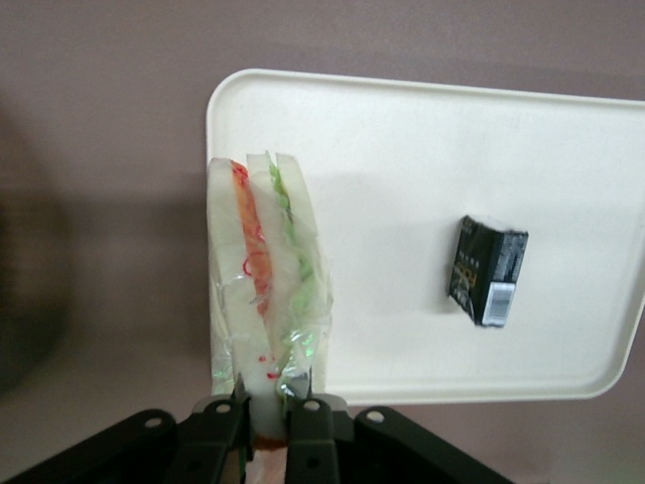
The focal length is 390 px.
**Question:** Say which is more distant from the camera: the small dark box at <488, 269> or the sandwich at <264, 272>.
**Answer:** The small dark box.

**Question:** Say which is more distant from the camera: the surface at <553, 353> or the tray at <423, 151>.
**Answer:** The surface at <553, 353>.

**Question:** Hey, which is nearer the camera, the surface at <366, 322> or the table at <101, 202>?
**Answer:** The table at <101, 202>.

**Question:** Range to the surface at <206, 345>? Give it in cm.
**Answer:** Around 32.7 cm.

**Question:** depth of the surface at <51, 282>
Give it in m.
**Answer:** Around 0.297 m.

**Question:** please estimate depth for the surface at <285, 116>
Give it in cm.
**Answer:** Around 28.1 cm.

